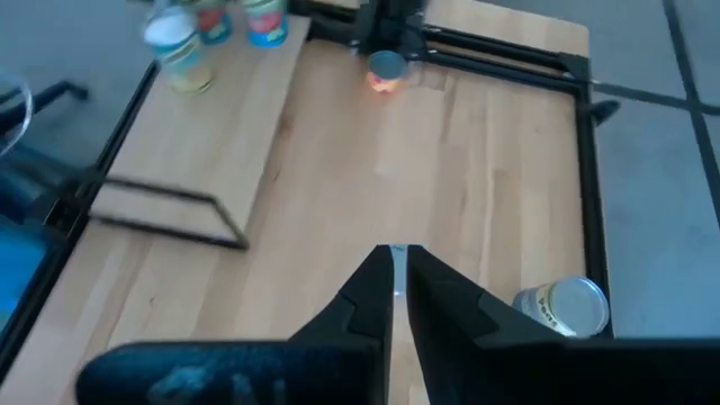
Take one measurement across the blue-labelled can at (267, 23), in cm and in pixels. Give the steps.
True size: about 6.0 cm
Opposite edges: (248, 23), (287, 23)
Size in pixels = 287 - 248 = 39 px
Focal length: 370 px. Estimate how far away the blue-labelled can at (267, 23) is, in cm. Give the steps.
Distance from the camera = focal length * true size / size in pixels = 370 * 6.0 / 39 = 56.9 cm
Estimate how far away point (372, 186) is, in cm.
56.5
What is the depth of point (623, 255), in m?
1.488
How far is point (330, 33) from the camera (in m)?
0.660
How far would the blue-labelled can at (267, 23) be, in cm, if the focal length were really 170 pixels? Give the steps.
Distance from the camera = focal length * true size / size in pixels = 170 * 6.0 / 39 = 26.2 cm
